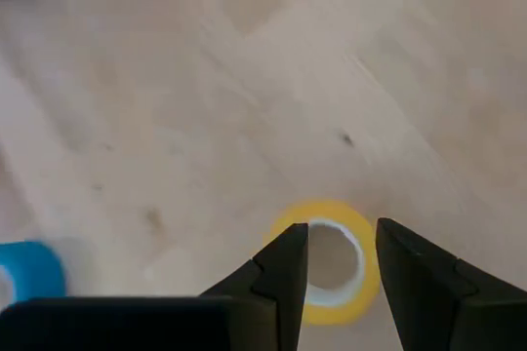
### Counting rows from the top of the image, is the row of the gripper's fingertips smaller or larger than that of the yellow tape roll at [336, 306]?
The row number is smaller for the gripper's fingertips.

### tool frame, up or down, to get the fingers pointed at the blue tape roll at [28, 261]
To aim directly at the blue tape roll at [28, 261], the end effector must shift, in its own frame, down.

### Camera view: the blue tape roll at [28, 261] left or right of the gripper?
Going by the photo, left.

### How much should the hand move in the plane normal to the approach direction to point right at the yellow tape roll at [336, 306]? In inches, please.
It's 0.1 inches to the right and 2.4 inches down.

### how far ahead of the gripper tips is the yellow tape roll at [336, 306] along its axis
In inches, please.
About 1.2 inches, forward only.

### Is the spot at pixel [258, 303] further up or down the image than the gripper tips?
The spot at pixel [258, 303] is further down in the image.

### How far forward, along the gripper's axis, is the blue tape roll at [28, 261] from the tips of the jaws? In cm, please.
6.7 centimetres ahead.

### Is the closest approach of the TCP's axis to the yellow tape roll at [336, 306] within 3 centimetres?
no

